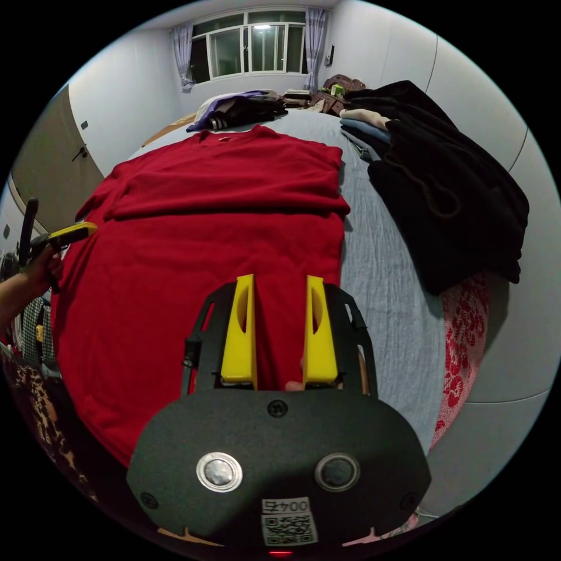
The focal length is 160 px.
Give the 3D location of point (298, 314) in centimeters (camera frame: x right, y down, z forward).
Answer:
(1.6, 2.7, 15.5)

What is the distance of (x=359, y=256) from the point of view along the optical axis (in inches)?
7.62

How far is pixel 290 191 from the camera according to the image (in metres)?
0.205

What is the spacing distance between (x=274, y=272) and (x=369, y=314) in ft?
0.381

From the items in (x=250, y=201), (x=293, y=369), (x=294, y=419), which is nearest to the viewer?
(x=294, y=419)

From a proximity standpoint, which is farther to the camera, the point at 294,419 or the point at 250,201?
the point at 250,201

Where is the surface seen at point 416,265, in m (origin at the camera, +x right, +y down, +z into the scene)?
(0.200, -0.031, 0.193)

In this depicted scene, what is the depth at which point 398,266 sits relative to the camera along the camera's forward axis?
19.1 cm

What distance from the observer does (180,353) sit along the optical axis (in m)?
0.138

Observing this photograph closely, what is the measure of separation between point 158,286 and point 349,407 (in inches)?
8.46

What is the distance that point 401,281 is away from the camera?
0.182 meters

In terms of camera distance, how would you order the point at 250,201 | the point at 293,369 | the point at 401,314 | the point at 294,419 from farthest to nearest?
1. the point at 250,201
2. the point at 401,314
3. the point at 293,369
4. the point at 294,419

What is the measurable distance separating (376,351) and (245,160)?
380 millimetres

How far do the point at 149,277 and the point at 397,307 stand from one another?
31.2 cm

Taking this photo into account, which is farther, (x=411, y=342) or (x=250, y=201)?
(x=250, y=201)

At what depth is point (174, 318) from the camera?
15.1 centimetres

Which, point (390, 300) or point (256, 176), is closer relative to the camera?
point (390, 300)

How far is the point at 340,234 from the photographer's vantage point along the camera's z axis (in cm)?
18.4

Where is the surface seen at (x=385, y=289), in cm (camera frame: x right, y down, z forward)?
(12.7, 0.4, 17.7)

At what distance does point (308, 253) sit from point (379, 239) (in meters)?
0.119

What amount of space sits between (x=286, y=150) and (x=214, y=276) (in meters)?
0.271

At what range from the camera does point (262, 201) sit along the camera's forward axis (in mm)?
201

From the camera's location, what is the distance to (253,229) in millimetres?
195
